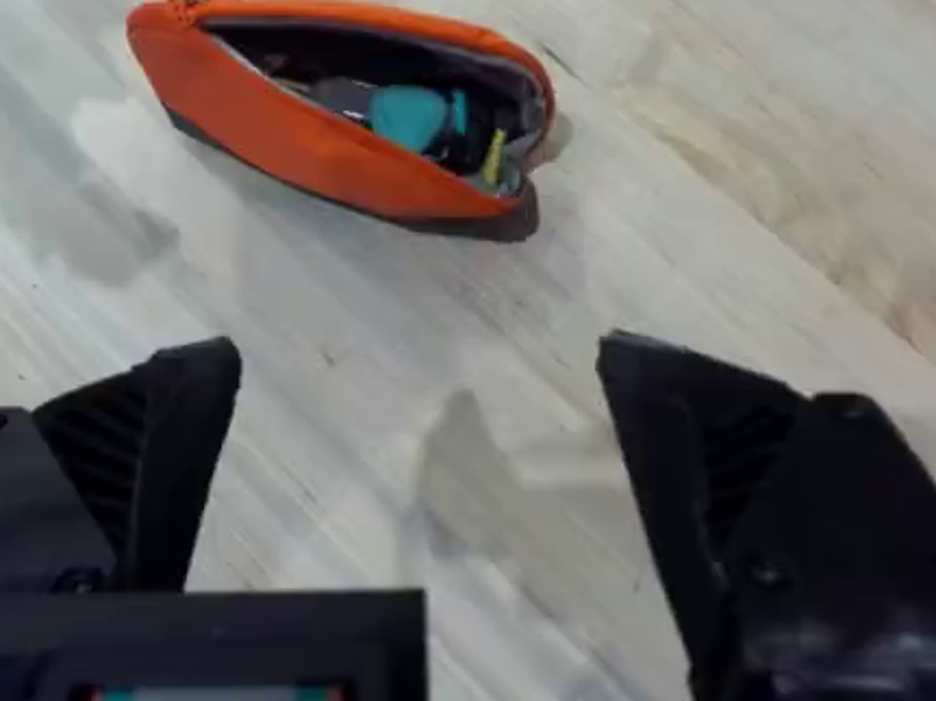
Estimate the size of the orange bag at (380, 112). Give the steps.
Real span ≈ 22.2 cm
Edge pixels: (139, 61), (539, 147)
Span in pixels = √((539 - 139)² + (147 - 61)²) = 409 px
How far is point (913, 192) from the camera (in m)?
0.398
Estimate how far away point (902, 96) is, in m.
0.403
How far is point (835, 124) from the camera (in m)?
0.409
